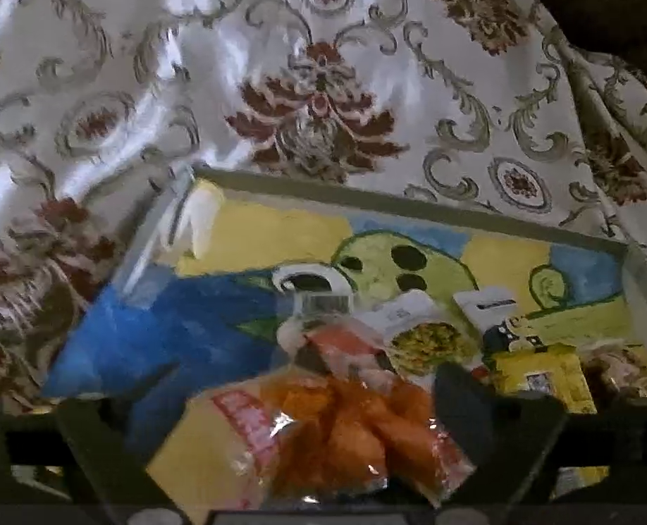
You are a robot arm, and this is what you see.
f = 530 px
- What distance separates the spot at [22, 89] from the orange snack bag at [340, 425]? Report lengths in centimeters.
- Around 38.3cm.
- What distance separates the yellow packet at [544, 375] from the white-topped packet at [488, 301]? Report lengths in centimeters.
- Around 8.7cm.
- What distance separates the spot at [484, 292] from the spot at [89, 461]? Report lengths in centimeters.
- Around 31.1cm.
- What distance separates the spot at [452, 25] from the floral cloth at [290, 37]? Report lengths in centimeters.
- Around 20.2cm.
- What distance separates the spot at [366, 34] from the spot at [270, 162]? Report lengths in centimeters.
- Around 20.1cm.
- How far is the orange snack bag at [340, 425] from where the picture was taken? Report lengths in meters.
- Around 0.202m.
